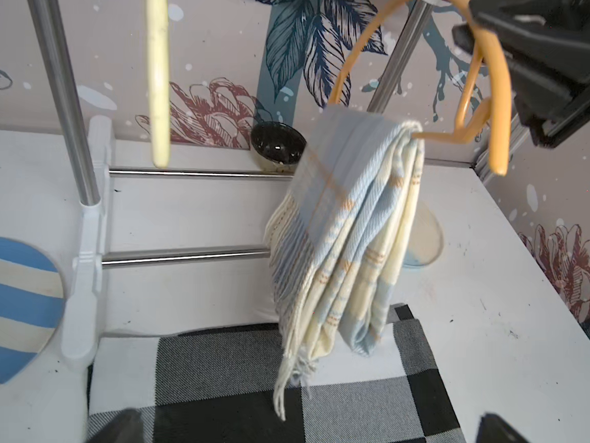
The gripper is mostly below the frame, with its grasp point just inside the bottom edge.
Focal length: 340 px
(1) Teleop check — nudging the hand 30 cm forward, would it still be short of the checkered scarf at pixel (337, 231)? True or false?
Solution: False
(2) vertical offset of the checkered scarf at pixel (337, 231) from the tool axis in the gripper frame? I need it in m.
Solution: 0.034 m down
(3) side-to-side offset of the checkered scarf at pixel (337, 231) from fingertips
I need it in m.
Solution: 0.020 m to the right
